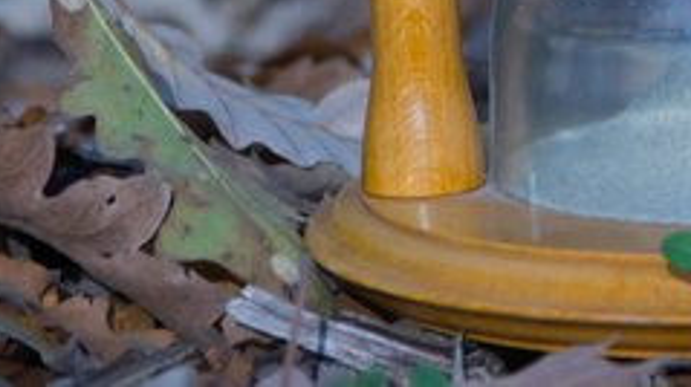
<question>Report the depth value at the curled dry leaf located at column 255, row 108. [m] Tell me briefly.</question>
<answer>I'd estimate 0.544 metres.</answer>
<question>From this vantage point, how far off is the wooden base of hourglass located at column 608, row 272 in m? Tell me briefly.</question>
<answer>The depth is 0.435 metres.</answer>
<question>How far does the camera sit from the point at column 73, row 10 in m? Tell me briefly.</question>
<answer>I'd say 0.494 metres.</answer>
<question>What is the distance between the camera and the green leaf located at column 166, row 142 in m? Tell me briefly.</question>
<answer>Its depth is about 0.492 metres.</answer>
<question>What is the distance between the camera and the point at column 151, row 215 in m? Tell me briefly.</question>
<answer>That's 0.477 metres.</answer>
